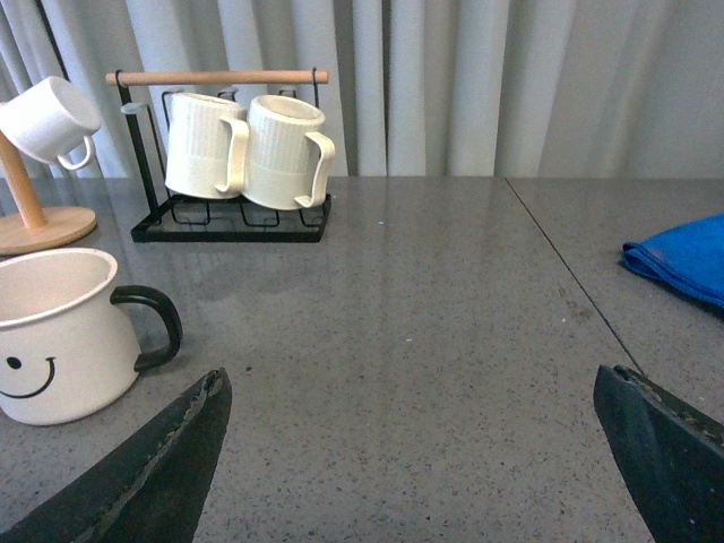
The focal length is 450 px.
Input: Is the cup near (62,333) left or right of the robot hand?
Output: Left
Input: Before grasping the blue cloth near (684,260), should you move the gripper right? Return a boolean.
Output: True
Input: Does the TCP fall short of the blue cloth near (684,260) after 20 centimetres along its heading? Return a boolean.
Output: True
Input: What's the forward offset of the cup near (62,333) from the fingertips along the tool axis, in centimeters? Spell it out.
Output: Thirteen centimetres
